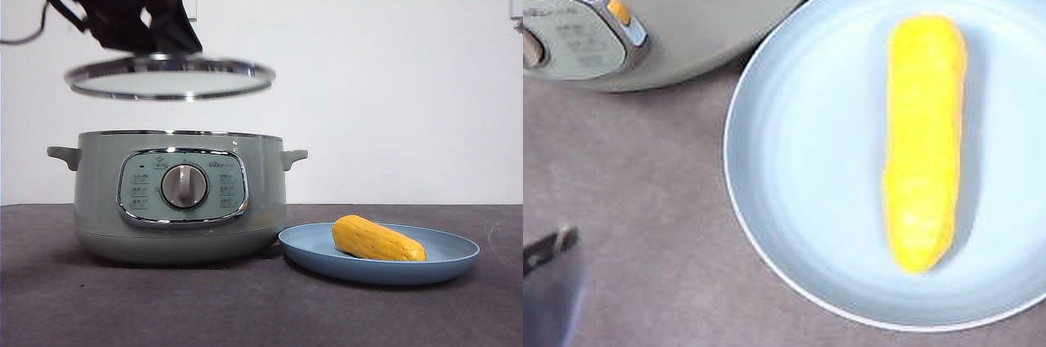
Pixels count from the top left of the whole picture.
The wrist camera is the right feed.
the cob at x=923, y=141 along-axis offset from the fingertips - 7.9 inches
the cob at x=923, y=141 left or right of hand - right
the plate at x=798, y=208 separation from fingertips - 9.4 inches
